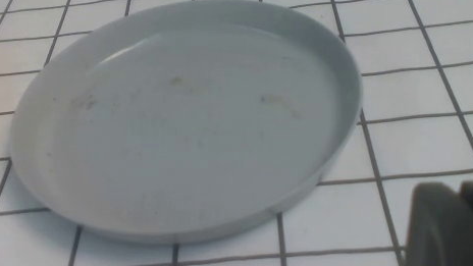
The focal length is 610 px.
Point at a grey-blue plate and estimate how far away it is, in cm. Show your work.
Pixel: (191, 118)
Edge pixels: (11, 141), (359, 102)
Size in pixels = √((359 − 11)² + (141 − 102)²) = 350 px
Actual size ≈ 18.3 cm
Distance = focal length × actual size / size in pixels = 610 × 18.3 / 350 = 31.9 cm
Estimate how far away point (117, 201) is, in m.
0.301
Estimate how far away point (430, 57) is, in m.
0.360
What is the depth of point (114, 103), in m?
0.358
